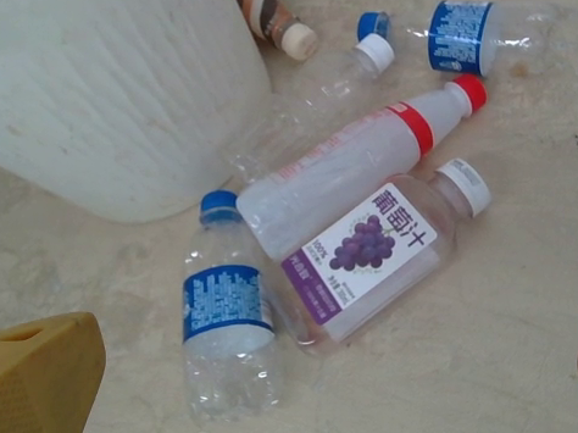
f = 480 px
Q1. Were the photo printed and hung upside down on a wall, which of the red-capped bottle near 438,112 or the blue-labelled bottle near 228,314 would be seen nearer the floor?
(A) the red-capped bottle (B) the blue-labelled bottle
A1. (A) the red-capped bottle

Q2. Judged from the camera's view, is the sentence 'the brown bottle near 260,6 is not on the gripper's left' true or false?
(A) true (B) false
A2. (B) false

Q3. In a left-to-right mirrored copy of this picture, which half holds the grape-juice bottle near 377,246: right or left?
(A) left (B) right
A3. (A) left

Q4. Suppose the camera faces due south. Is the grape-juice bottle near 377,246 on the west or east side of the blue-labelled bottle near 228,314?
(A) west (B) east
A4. (A) west

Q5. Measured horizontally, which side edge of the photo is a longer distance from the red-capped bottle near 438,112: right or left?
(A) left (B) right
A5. (A) left

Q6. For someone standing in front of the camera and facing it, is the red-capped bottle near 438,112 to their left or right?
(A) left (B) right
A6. (A) left

